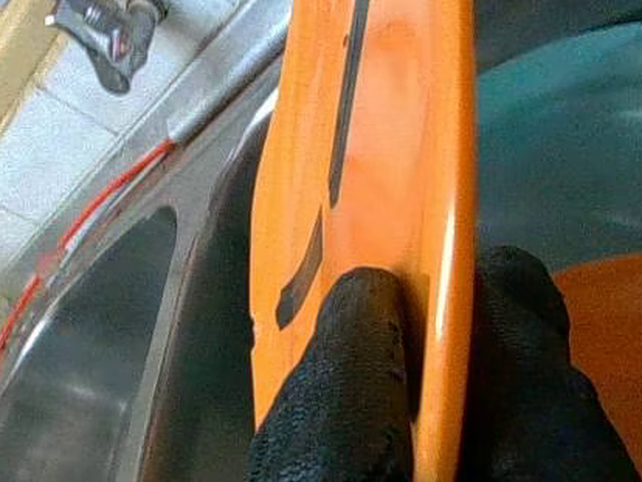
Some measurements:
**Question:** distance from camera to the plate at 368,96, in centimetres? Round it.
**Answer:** Looks like 13 cm.

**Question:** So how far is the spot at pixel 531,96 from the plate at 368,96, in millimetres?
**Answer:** Estimated: 262 mm.

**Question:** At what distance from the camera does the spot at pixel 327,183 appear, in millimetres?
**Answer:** Roughly 164 mm.

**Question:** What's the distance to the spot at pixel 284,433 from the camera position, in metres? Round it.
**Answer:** Close to 0.06 m.

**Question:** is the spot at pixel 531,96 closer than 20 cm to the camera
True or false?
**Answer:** False

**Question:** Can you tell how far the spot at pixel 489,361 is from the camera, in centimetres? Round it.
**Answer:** That's 7 cm.

